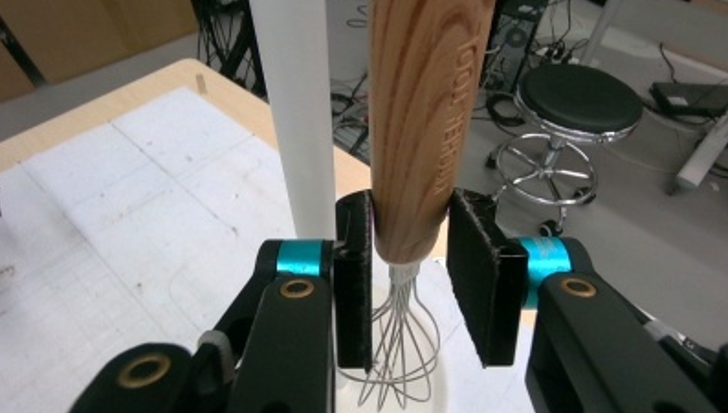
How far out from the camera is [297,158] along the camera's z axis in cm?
13.5

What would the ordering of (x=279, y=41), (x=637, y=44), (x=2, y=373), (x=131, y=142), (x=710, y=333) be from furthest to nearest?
1. (x=637, y=44)
2. (x=710, y=333)
3. (x=131, y=142)
4. (x=2, y=373)
5. (x=279, y=41)

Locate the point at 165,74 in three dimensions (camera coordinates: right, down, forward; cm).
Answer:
(-36.5, -24.4, 73.7)

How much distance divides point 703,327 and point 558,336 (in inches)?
57.77

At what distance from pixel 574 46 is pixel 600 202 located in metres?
1.073

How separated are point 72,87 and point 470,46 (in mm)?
2146

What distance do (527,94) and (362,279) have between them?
112.6 cm

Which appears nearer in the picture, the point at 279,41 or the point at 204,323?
the point at 279,41

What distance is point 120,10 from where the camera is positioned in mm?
1748

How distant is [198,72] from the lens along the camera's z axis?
74.2cm

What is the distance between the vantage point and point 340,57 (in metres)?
2.000

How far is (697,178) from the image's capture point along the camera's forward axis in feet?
4.437

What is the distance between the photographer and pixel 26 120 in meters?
1.583

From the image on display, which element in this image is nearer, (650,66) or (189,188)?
(189,188)

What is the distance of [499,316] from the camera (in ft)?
0.255

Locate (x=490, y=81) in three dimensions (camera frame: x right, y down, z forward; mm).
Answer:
(566, -556, 1770)

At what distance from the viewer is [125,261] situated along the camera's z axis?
466 mm
